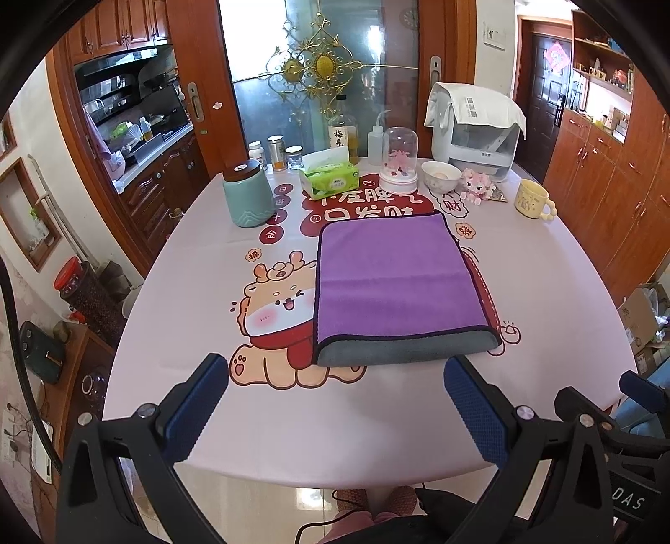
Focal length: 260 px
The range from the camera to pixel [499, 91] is 21.7 inches.
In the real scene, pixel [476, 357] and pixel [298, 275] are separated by 13.4 inches, point to point.
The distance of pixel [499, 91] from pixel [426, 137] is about 13.6 inches.
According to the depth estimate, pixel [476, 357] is 13.5 inches from the camera.
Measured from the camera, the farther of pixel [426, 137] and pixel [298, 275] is pixel [426, 137].
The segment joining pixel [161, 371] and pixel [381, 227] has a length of 20.5 inches.
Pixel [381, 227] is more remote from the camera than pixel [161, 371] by 7.3 inches.
